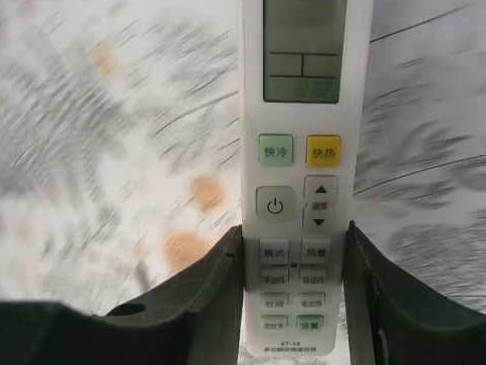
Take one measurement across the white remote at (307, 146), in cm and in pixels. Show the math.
True size ~ 3.4 cm
Endpoints: (241, 146), (357, 146)
Size in the image = 357 - 241 = 116 px
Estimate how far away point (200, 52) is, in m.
0.17
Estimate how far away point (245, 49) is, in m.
0.10
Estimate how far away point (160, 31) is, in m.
0.17
